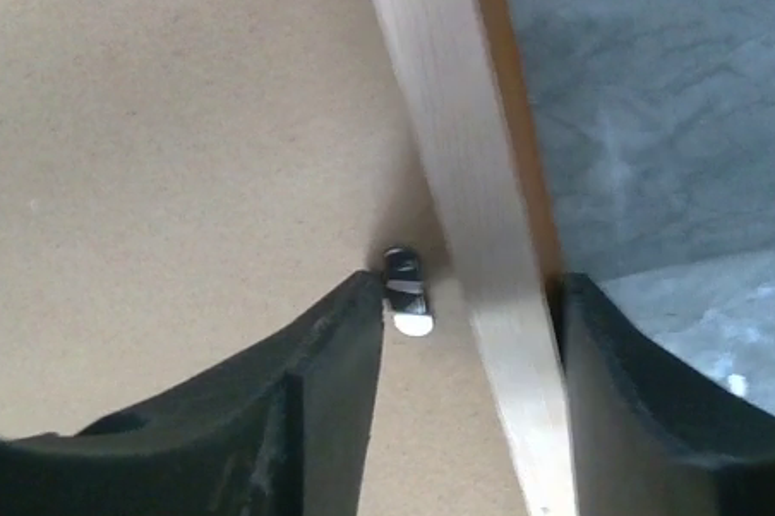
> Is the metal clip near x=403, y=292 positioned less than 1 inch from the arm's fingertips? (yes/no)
yes
